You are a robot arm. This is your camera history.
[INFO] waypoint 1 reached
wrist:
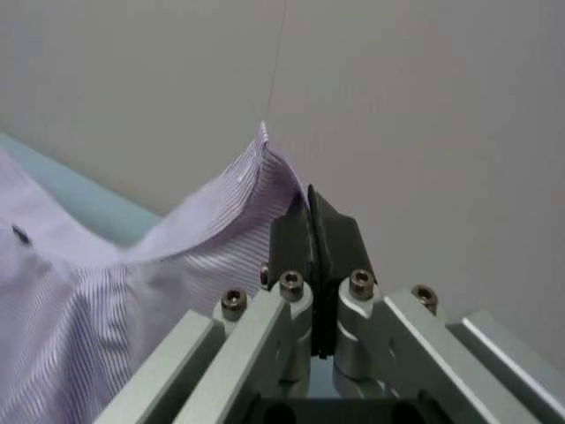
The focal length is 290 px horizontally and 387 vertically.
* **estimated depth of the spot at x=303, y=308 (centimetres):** 8.9
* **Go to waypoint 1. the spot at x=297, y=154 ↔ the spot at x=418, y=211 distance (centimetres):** 23.4
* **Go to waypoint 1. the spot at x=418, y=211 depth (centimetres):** 50.6
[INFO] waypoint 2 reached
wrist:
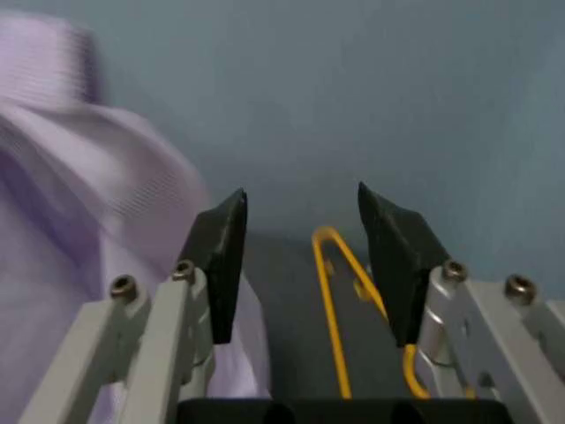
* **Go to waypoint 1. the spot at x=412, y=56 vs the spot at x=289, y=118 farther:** spot at x=289, y=118
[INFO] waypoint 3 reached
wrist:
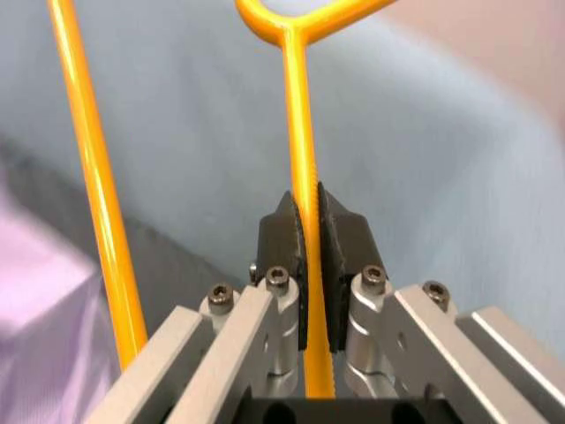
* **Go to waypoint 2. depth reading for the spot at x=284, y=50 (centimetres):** 39.2
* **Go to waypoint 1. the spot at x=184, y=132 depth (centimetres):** 62.6
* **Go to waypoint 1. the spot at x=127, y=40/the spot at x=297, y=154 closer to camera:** spot at x=297, y=154
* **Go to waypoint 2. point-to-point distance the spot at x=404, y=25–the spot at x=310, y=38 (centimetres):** 11.5
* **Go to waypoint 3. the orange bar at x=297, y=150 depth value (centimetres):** 12.9
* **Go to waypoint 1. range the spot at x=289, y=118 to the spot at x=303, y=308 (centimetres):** 49.5
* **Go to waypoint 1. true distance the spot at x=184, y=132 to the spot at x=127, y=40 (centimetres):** 21.4
